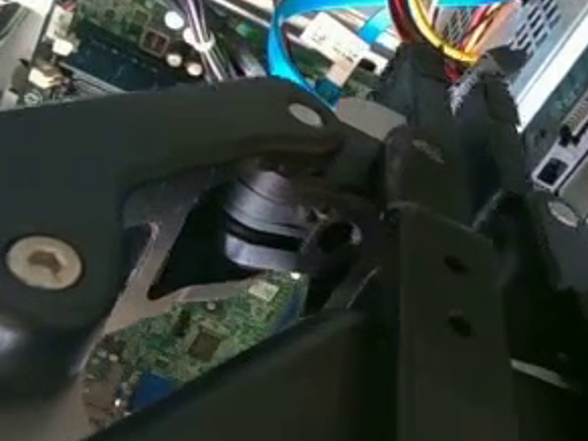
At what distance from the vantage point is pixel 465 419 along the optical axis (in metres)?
0.071

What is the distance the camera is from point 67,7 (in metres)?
0.343

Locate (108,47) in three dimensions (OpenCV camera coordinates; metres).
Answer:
(-0.078, -0.073, 0.345)

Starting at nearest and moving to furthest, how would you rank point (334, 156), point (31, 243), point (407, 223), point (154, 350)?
point (31, 243), point (407, 223), point (334, 156), point (154, 350)

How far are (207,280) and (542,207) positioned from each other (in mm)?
55

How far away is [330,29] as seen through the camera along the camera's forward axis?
0.290m

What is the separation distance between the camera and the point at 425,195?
0.112 metres

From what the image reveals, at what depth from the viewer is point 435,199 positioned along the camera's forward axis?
11.3cm

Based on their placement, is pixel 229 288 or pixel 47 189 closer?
pixel 47 189

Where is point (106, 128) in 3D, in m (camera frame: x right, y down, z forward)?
(-0.021, -0.010, 0.092)

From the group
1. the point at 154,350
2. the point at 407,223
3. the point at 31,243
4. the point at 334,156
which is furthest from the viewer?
the point at 154,350

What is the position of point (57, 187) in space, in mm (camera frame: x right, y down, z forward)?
(-23, -3, 81)

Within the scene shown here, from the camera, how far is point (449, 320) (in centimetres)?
8.3

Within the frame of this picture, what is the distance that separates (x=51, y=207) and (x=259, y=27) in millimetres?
277

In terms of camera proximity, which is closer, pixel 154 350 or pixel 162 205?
pixel 162 205

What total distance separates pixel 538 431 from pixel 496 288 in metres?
0.016

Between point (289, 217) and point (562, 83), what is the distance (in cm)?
12.3

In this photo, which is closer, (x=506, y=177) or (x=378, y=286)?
(x=378, y=286)

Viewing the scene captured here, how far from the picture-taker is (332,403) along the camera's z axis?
7.6 centimetres

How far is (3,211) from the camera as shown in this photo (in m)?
0.076

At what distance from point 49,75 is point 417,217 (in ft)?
0.917

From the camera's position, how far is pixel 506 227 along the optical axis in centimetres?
12.7

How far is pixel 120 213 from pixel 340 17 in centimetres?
22.5
